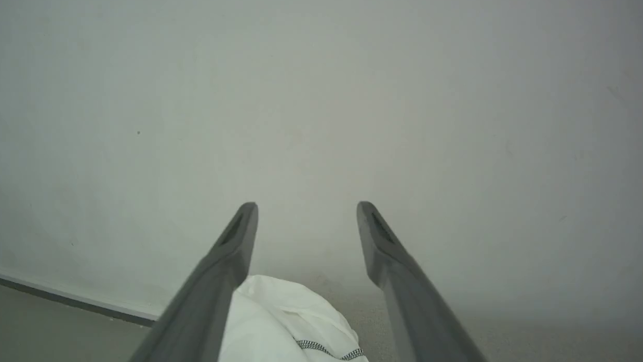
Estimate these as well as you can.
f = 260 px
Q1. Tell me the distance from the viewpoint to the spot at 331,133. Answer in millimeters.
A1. 426

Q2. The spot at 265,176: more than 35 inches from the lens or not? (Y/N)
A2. N.

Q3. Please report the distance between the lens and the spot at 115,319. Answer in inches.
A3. 29.5

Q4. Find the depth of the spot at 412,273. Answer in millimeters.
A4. 71

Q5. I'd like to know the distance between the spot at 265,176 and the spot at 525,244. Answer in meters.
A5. 0.475

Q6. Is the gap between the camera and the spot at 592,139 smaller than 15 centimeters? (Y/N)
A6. N.

